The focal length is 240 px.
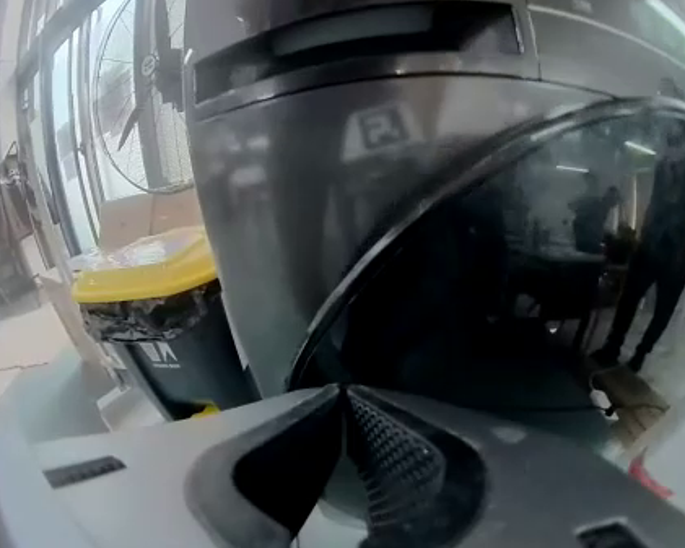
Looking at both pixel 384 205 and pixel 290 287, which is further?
pixel 290 287

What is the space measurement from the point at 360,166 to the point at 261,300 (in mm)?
120

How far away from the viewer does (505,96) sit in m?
0.094

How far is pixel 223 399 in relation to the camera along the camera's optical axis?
58.4 cm

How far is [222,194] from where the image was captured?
0.153 m

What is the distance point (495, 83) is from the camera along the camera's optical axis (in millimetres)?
93

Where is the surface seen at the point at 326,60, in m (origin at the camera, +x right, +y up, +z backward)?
(-0.009, 0.112, -0.106)

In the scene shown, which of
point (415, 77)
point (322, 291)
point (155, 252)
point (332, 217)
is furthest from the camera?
point (155, 252)

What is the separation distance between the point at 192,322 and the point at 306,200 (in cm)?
40.0

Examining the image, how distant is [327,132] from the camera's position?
0.122 meters

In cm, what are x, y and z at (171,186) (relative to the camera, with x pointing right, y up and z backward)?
(-60.1, 30.6, -74.3)

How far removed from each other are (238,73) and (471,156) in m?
0.143

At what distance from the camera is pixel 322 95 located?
114mm

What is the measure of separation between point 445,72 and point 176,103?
35.74 inches

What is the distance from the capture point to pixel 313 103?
0.384ft

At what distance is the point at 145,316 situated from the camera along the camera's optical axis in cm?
39.0

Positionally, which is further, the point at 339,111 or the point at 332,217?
the point at 332,217

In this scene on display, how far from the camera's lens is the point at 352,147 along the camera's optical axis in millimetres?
123

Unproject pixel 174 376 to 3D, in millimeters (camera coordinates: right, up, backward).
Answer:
(-418, -258, -527)

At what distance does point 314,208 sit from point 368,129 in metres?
0.054

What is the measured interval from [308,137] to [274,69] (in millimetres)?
46

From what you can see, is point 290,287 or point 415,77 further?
point 290,287

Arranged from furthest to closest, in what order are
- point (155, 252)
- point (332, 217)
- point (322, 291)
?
point (155, 252) → point (322, 291) → point (332, 217)
